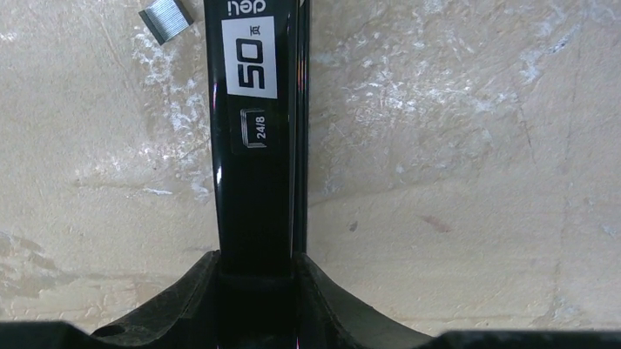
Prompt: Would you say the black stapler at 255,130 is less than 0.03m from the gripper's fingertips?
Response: Nope.

